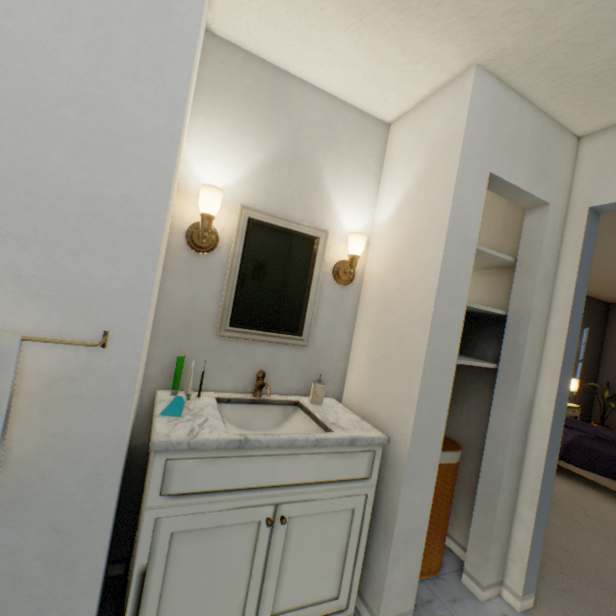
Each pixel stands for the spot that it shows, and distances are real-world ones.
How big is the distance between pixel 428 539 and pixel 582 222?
6.13 ft

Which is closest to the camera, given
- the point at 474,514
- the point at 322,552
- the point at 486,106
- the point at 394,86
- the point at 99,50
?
the point at 99,50

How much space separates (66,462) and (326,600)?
118cm

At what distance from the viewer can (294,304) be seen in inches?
65.4

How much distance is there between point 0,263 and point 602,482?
4.75 meters

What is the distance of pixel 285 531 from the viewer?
1178 millimetres

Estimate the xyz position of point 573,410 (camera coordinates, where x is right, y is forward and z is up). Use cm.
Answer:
(434, 504, -168)

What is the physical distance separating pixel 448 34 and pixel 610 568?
325cm

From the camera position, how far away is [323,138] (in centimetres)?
167

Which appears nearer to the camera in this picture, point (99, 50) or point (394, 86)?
point (99, 50)

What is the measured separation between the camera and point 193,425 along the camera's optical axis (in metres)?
1.10

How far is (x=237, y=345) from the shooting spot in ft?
5.09

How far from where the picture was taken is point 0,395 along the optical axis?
0.68 m

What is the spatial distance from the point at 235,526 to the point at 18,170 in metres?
1.25

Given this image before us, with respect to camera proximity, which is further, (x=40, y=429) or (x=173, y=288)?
(x=173, y=288)

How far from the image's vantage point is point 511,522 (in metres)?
1.67

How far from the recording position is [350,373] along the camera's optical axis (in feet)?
5.88

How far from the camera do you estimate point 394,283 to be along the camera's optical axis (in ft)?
5.18

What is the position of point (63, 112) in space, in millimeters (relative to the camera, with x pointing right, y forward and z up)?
(-611, 768, 488)

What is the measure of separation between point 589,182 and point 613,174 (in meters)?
0.09

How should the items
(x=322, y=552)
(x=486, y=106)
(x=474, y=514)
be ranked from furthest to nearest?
(x=474, y=514), (x=486, y=106), (x=322, y=552)

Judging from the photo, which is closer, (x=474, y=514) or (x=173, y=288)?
(x=173, y=288)

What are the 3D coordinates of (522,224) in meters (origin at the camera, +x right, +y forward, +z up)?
(1.30, 1.87, 0.51)
